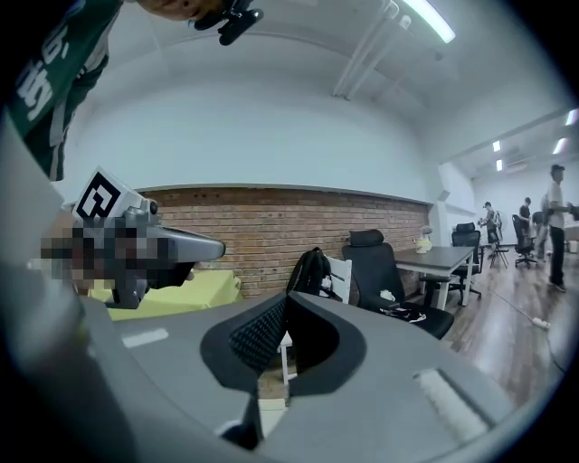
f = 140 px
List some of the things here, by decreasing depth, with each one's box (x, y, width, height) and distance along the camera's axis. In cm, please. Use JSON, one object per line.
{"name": "black office chair", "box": [342, 230, 112, 109], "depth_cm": 99.8}
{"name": "black backpack", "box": [286, 247, 51, 51], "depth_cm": 94.6}
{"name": "white chair", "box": [278, 258, 74, 127], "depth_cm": 80.2}

